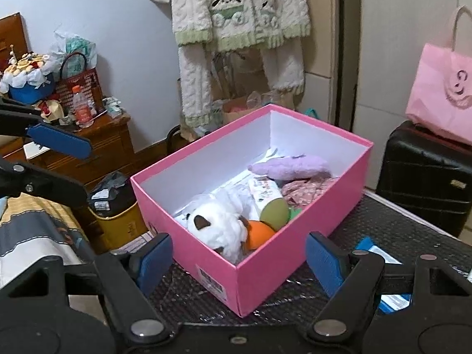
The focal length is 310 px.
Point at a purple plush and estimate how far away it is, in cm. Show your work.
Location: (303, 167)
Edges: (252, 172), (327, 164)
Span in pixels = √((327 − 252)² + (172 − 164)²) = 75 px
True span ≈ 11.8 cm
Depth = focal length × true span ÷ span in pixels = 310 × 11.8 ÷ 75 = 48.8 cm
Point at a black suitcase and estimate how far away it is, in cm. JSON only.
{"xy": [432, 176], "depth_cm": 82.0}
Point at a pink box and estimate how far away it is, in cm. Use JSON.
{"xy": [165, 187], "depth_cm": 43.7}
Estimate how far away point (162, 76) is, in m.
1.619
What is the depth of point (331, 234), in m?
0.431
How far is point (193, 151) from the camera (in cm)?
45.1
